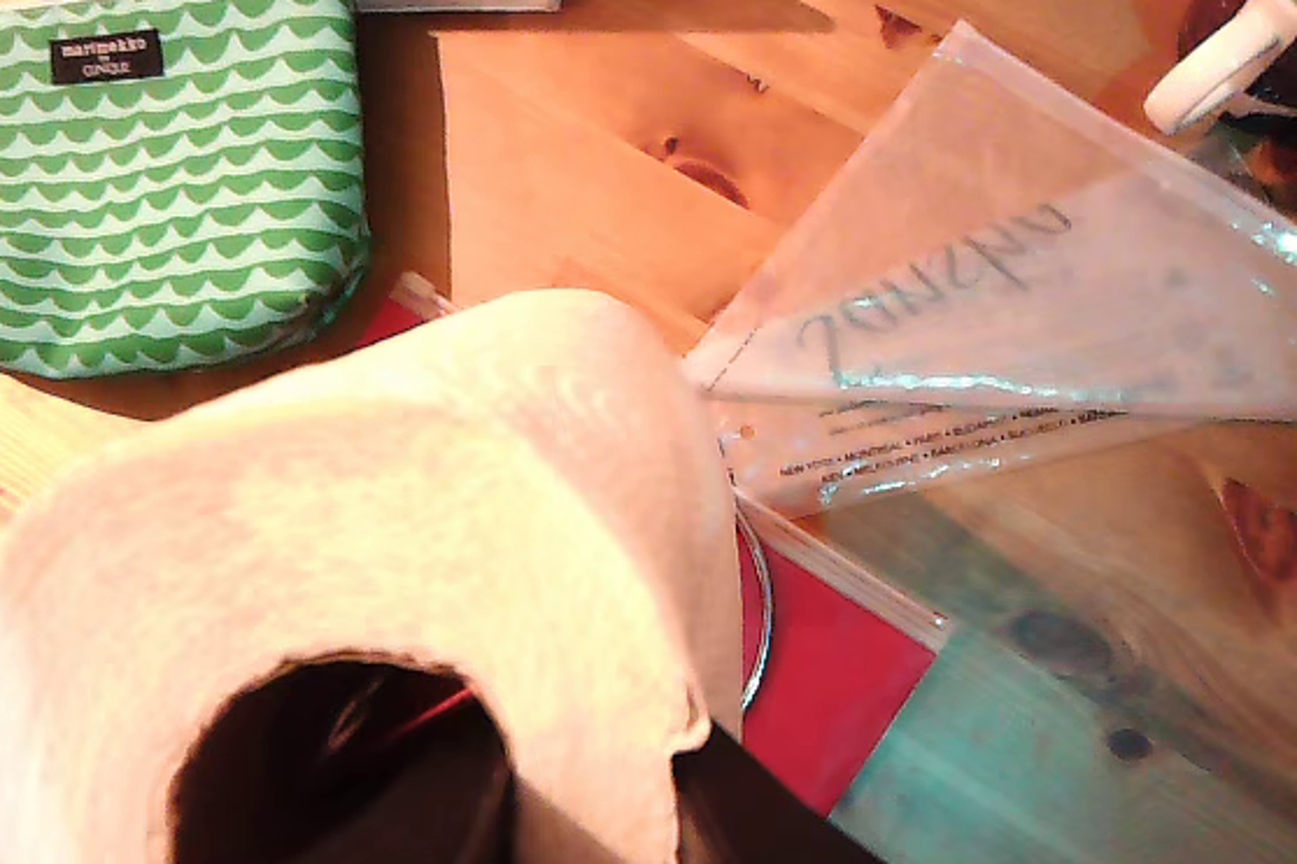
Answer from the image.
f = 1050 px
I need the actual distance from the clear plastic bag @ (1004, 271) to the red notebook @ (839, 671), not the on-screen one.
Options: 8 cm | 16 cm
16 cm
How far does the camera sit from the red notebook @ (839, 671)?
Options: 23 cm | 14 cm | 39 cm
39 cm
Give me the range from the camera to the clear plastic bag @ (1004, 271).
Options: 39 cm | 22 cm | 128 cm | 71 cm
39 cm
